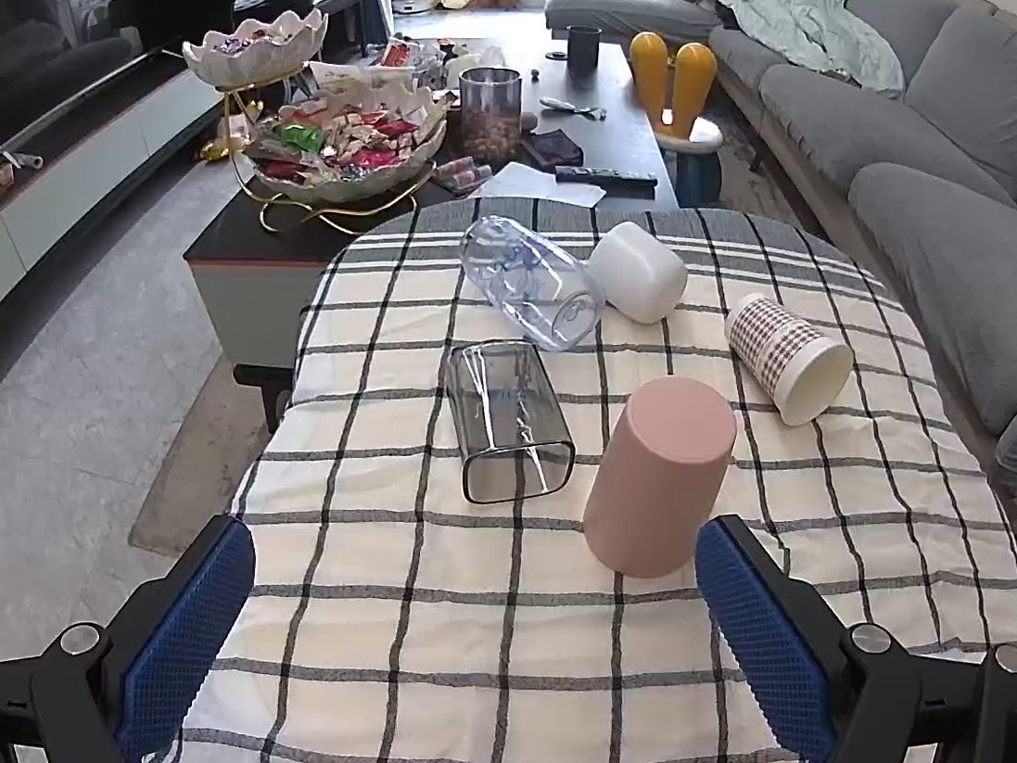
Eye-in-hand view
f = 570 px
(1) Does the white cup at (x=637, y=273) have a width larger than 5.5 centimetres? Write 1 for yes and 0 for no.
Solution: 1
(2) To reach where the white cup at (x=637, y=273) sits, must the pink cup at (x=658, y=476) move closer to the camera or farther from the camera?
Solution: farther
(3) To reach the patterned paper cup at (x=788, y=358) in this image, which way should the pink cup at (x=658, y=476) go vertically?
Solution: up
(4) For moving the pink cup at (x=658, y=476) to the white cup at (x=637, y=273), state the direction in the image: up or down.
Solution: up
